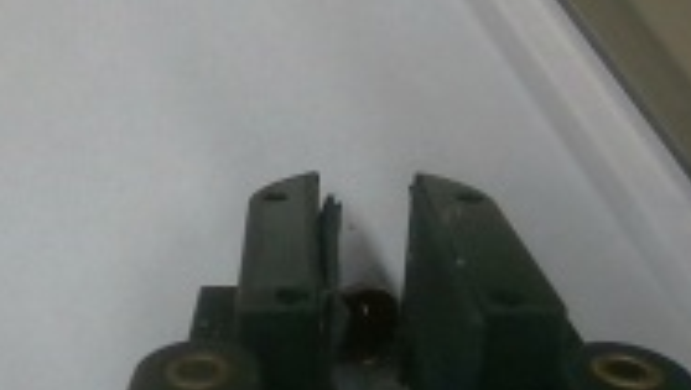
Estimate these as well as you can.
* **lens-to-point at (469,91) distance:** 12.7 centimeters
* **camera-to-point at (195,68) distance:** 12.6 centimeters
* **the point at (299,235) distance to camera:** 8.3 centimeters
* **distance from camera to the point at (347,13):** 13.2 centimeters
